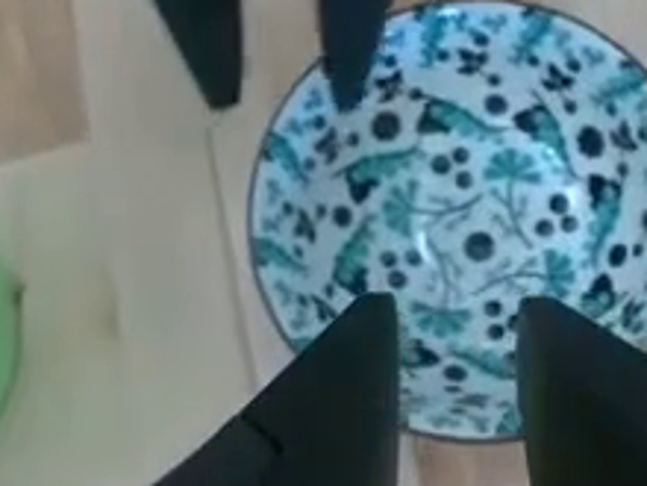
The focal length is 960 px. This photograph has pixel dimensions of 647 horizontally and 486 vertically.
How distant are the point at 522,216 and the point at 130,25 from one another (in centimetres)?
16.0

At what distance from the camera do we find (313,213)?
0.287m

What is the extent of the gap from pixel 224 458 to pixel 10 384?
0.902 ft

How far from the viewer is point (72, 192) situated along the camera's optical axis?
0.338 meters

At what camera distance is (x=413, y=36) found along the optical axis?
280 millimetres

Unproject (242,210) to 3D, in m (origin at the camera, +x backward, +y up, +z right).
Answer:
(-0.323, 0.011, -0.027)

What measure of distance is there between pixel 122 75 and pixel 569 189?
165 mm

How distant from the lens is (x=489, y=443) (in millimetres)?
290

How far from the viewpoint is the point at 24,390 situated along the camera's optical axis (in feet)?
1.067

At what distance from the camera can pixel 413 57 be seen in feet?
0.929

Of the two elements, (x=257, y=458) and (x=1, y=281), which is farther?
(x=1, y=281)

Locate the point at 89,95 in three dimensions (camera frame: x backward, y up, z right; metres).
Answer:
(-0.345, 0.053, -0.084)

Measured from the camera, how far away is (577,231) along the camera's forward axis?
0.280 meters

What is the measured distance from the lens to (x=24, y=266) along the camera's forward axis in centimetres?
33.5

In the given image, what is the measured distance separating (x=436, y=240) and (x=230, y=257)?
2.80 inches

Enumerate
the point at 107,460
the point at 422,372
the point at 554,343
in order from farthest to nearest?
the point at 107,460, the point at 422,372, the point at 554,343

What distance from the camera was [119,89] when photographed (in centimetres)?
34.3

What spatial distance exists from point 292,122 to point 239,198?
0.061 m

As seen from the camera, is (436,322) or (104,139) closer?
(436,322)

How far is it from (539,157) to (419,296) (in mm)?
56

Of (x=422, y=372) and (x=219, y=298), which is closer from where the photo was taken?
(x=422, y=372)

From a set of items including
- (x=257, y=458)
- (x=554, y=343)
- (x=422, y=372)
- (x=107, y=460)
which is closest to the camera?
(x=257, y=458)

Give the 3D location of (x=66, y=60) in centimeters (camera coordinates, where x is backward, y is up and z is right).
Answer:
(-35.0, 6.7, -9.4)
